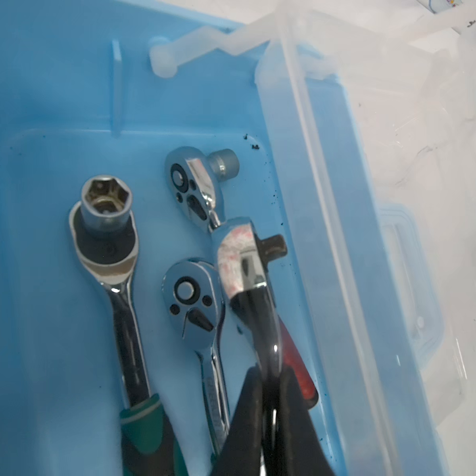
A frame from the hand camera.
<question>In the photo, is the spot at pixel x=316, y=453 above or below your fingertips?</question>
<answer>below</answer>
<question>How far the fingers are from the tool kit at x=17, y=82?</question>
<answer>133 mm</answer>
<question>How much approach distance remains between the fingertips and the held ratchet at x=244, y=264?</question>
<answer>9 mm</answer>
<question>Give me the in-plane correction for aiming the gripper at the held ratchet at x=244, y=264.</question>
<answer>left by 7 mm, up by 42 mm</answer>
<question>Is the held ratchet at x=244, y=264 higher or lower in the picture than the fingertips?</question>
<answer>higher</answer>
